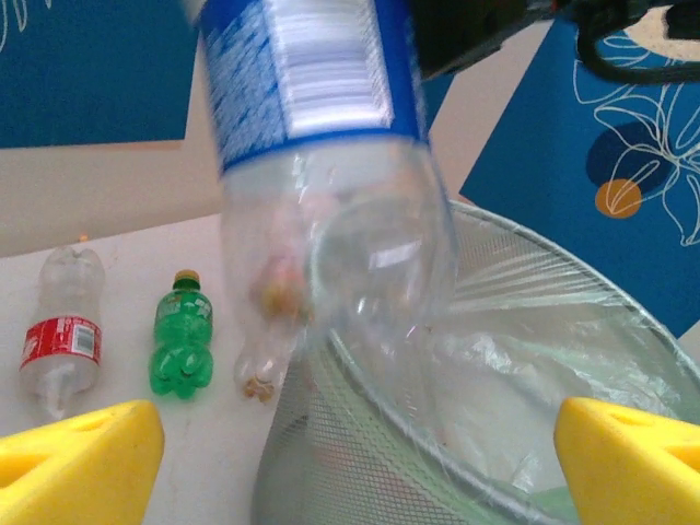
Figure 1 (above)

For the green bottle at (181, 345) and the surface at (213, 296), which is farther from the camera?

The surface at (213, 296).

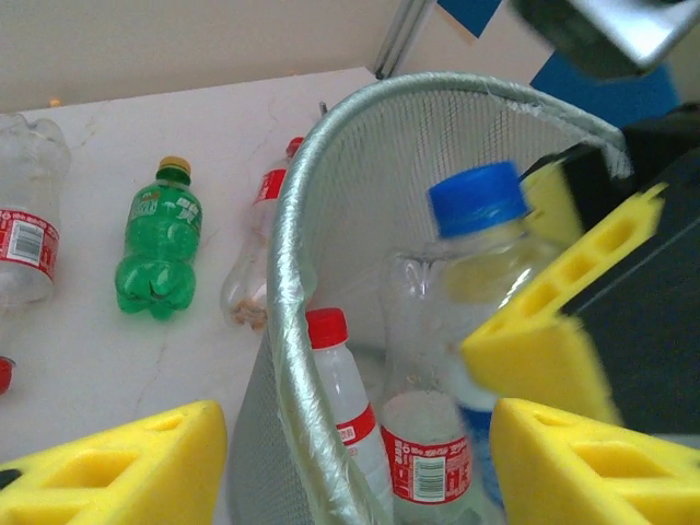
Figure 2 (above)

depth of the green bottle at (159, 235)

Around 34.9 centimetres.

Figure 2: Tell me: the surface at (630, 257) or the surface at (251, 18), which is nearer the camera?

The surface at (630, 257).

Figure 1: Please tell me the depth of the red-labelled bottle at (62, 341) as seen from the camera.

Around 38.1 centimetres.

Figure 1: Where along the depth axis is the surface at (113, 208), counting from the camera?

Around 59.5 centimetres.

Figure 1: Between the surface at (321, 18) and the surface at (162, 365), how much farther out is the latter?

Around 30.6 centimetres.

